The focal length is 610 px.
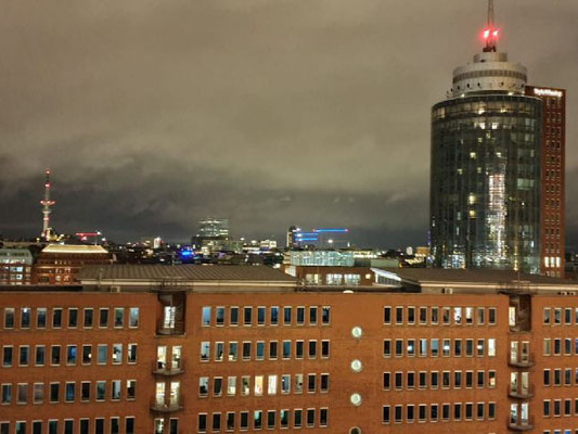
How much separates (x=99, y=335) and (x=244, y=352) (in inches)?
498

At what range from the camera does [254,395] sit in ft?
183

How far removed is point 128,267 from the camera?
222 ft

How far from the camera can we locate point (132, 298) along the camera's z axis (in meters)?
53.5

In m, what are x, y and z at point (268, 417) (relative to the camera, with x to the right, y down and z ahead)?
(-1.86, 18.37, 55.84)

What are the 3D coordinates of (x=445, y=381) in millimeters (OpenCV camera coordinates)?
(15480, 16304, 59380)

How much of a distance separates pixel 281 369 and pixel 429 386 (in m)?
15.0

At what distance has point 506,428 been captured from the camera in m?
60.2

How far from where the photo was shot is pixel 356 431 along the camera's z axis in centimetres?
5741

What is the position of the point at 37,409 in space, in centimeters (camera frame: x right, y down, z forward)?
(-2056, 1579, 5094)

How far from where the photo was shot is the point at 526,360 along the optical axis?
60.3 m

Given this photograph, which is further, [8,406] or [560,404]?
[560,404]

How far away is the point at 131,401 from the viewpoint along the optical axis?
53.0 meters

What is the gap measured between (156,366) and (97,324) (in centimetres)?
620

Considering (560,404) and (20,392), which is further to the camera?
(560,404)

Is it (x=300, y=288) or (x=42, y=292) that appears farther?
(x=300, y=288)

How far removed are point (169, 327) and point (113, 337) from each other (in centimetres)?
482

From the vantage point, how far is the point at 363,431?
57311 mm

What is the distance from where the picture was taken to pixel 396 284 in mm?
75364

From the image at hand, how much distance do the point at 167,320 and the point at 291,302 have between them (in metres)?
11.2

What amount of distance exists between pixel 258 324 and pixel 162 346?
868cm
